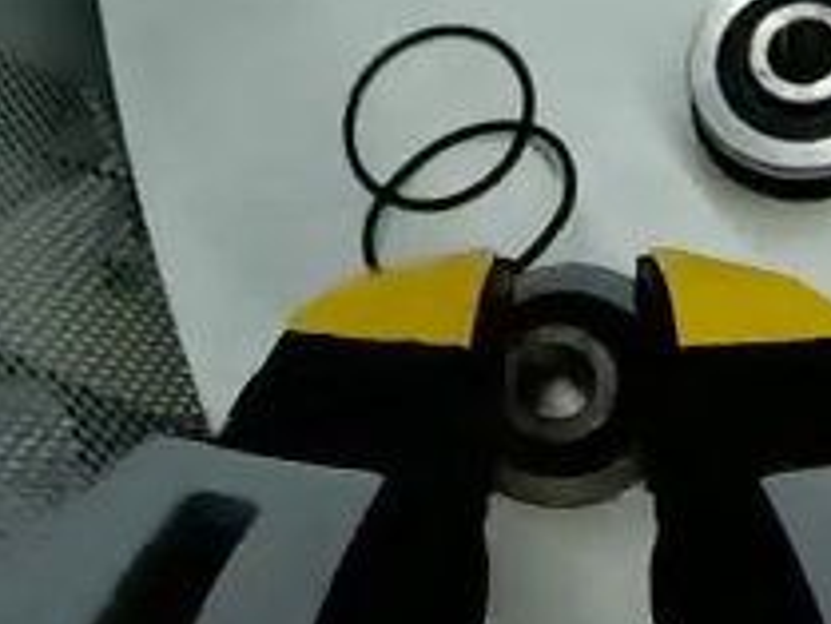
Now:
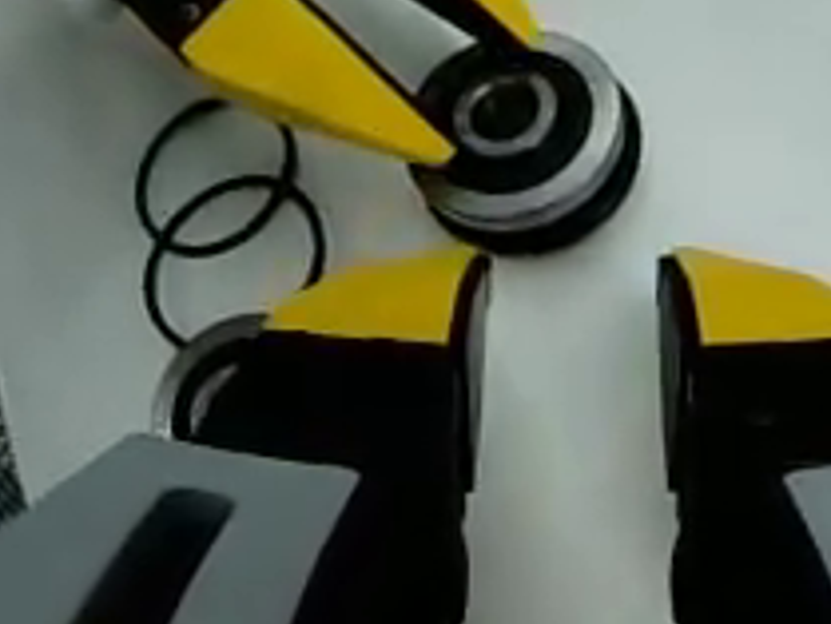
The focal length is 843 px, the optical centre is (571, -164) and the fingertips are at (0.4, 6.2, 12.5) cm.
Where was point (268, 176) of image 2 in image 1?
[508, 121]
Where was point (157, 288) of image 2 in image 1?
[377, 245]
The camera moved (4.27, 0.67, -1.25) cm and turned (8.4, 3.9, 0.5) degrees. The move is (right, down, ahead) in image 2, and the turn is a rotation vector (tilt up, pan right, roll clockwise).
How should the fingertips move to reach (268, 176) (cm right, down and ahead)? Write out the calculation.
In image 1: (508, 121)
Lens distortion: too large to triangulate
Depth by eye ≈ 16.7 cm
Right of the camera ≈ -6.7 cm
Down from the camera ≈ 7.5 cm
Offset = (right, down, depth) − fingertips = (-6.7, 7.5, 16.7) − (0.4, 6.2, 12.5) = (-7.1, 1.3, 4.2) cm
Between the fingers? no
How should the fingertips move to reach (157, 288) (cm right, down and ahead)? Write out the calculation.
In image 1: (377, 245)
Lens distortion: too large to triangulate
Depth by eye ≈ 14.8 cm
Right of the camera ≈ -9.0 cm
Down from the camera ≈ 9.8 cm
Offset = (right, down, depth) − fingertips = (-9.0, 9.8, 14.8) − (0.4, 6.2, 12.5) = (-9.4, 3.6, 2.3) cm
Between the fingers? no
